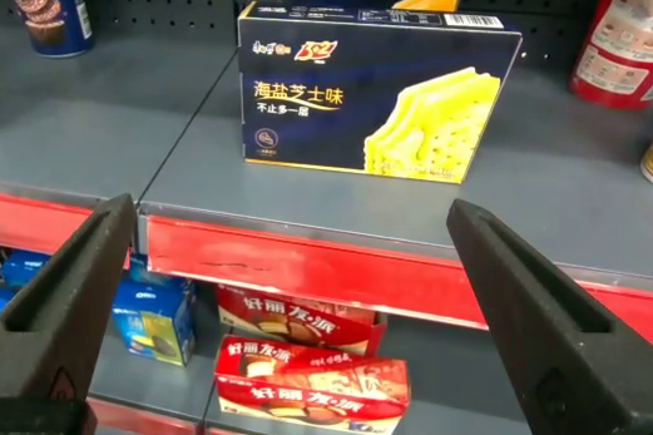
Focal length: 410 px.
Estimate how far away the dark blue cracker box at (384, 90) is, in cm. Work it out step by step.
Actual span: about 17.2 cm
Edge pixels: (241, 90), (501, 90)
Span in the image = 501 - 241 = 260 px
Depth = focal length * actual span / span in the image = 410 * 17.2 / 260 = 27.1 cm
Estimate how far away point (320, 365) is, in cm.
52.7
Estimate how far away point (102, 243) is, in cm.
10.0
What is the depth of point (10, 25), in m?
0.525
